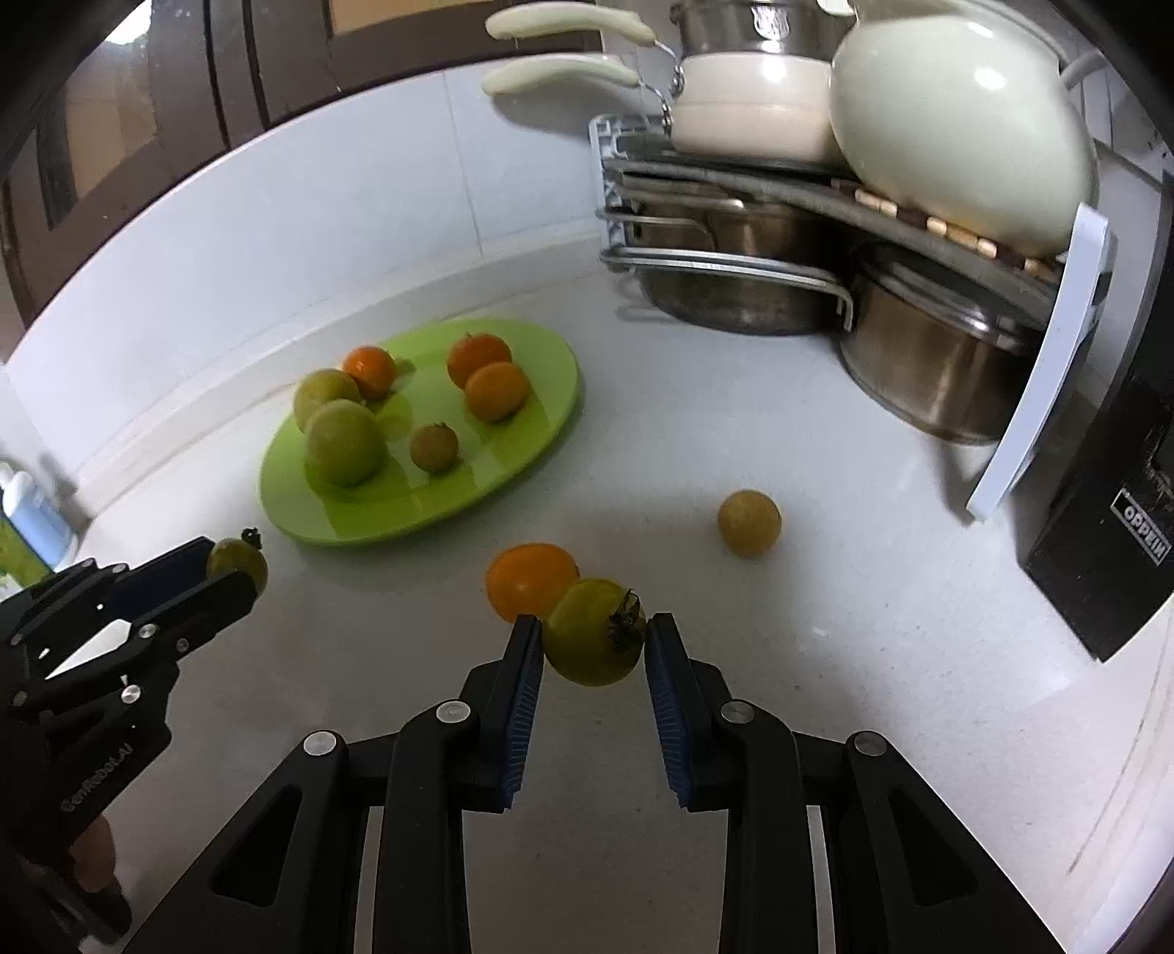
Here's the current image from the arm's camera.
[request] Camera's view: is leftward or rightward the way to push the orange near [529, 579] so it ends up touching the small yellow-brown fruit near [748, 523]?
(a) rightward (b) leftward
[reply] (a)
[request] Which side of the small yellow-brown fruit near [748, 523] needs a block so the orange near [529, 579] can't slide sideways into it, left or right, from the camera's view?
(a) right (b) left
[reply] (b)
